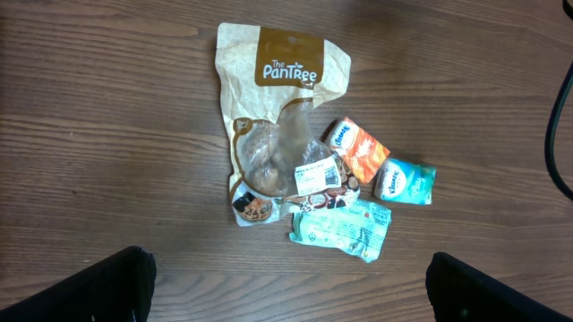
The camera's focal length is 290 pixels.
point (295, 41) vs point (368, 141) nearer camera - Point (295, 41)
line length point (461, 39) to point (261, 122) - 33.4 cm
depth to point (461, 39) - 42.5 cm
